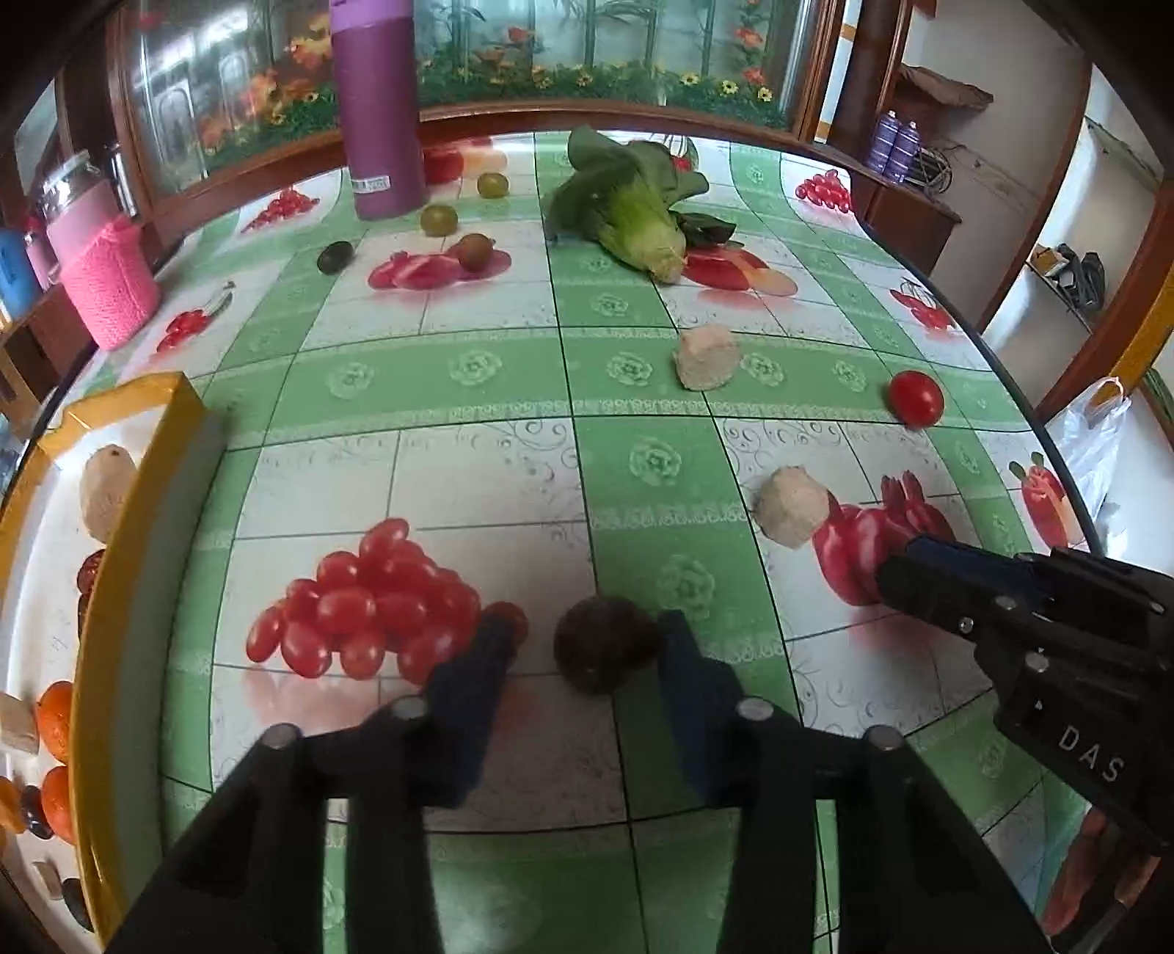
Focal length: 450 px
Question: Assuming the axes x right, y up, z forward, what is the location of the bok choy in m relative to the camera?
Answer: [0.030, 0.175, 0.213]

